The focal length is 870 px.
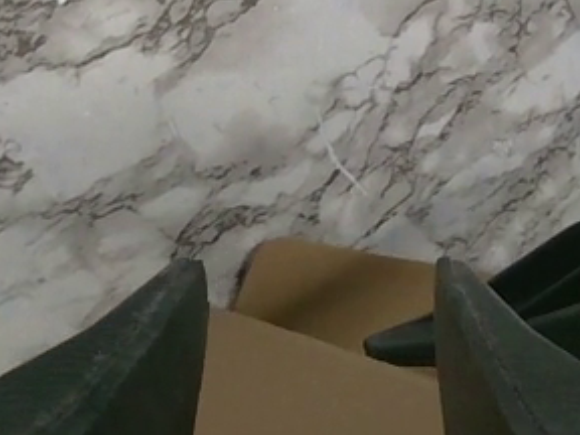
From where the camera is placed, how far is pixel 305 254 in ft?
1.02

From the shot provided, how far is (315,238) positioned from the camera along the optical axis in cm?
32.5

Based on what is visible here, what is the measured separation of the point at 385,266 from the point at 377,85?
7.4cm

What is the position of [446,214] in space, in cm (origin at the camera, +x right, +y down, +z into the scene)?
(6.4, -0.1, 35.3)

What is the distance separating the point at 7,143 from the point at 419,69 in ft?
0.52

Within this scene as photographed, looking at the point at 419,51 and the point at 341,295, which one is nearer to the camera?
the point at 341,295

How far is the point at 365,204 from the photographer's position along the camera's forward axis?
33.4 centimetres

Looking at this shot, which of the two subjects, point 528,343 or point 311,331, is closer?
point 528,343

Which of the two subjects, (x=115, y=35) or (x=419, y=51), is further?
(x=419, y=51)

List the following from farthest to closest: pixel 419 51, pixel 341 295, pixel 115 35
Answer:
pixel 419 51, pixel 341 295, pixel 115 35

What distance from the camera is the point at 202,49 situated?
0.30m

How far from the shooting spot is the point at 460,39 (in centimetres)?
35.3

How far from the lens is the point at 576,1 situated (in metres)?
0.39

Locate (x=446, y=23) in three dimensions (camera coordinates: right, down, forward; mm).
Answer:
(64, -80, 350)

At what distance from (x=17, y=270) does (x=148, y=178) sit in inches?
1.97

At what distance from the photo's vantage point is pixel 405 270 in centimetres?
30.3

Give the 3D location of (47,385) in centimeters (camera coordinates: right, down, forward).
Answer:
(-2.5, 1.7, 9.3)

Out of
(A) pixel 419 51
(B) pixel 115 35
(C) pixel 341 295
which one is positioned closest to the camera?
(B) pixel 115 35

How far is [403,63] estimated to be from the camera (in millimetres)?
341

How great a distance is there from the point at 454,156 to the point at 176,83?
0.12 m

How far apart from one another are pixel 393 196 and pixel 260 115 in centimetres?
6.4

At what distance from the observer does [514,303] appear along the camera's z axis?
0.24 m

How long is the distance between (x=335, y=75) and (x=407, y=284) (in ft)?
0.28
